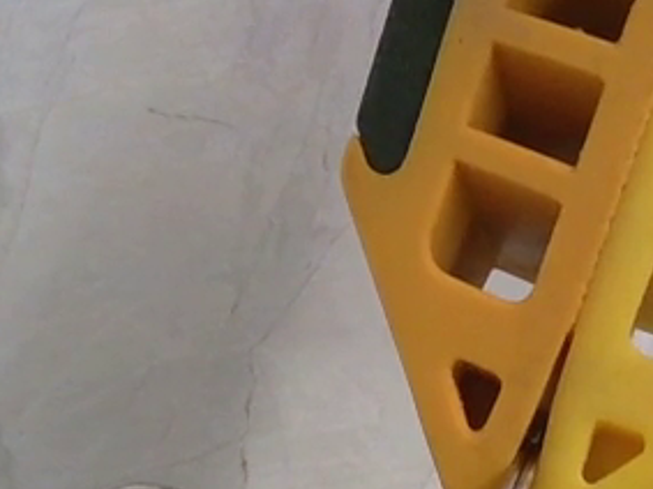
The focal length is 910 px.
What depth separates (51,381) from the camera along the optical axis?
34.2 cm

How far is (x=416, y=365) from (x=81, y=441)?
267mm

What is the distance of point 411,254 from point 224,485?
247 mm

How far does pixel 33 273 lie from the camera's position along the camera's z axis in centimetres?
37.2

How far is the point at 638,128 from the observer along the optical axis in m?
0.074

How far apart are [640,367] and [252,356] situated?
27.3 centimetres

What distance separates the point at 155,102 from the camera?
0.425 meters

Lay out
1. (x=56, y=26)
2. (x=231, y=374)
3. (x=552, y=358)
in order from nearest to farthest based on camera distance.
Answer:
(x=552, y=358) < (x=231, y=374) < (x=56, y=26)

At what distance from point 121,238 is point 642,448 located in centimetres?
32.1

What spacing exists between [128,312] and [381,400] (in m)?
0.104

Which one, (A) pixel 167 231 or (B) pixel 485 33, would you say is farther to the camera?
(A) pixel 167 231

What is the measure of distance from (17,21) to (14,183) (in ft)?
0.343

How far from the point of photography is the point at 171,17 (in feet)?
1.504

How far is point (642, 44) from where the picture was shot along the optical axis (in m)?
0.074

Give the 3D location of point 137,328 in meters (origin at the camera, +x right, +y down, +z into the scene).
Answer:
(-0.070, 0.032, 0.353)

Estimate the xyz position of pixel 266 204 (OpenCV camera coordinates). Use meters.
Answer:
(-0.024, -0.017, 0.385)

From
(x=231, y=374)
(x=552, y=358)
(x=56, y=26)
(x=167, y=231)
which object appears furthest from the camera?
(x=56, y=26)

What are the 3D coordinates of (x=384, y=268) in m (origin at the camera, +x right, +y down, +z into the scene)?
(0.006, 0.002, 0.085)

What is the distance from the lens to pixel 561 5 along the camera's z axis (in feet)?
0.280

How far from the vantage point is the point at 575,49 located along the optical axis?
0.251ft

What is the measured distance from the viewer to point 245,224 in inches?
14.91

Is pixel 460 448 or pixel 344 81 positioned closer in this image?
pixel 460 448
